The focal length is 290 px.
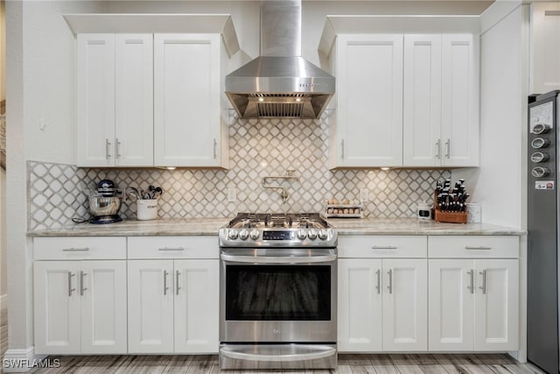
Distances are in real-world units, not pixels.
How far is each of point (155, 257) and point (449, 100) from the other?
2.57 metres

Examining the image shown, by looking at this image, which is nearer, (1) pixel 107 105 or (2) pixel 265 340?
(2) pixel 265 340

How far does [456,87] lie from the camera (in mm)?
2400

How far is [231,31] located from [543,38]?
2.28 meters

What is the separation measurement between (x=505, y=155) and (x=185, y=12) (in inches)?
118

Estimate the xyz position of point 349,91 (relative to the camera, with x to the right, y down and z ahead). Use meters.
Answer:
(0.56, -0.77, 2.39)

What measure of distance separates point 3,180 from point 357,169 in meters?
3.34

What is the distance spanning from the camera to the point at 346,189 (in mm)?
2803

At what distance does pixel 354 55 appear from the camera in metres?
2.39

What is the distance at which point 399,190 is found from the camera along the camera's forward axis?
2.80 meters

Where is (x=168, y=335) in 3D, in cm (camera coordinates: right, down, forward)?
(-77, 102, 204)

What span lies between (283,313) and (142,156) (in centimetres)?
163

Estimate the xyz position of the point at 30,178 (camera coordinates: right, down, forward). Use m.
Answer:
(-1.70, -0.06, 2.01)

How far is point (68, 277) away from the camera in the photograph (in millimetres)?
2008

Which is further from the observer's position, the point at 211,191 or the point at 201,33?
the point at 211,191

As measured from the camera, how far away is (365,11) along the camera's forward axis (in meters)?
2.81

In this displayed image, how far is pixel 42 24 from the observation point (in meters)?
2.10

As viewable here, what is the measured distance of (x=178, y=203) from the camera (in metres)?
2.78

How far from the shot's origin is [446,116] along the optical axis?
241cm

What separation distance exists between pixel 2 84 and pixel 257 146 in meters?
2.46
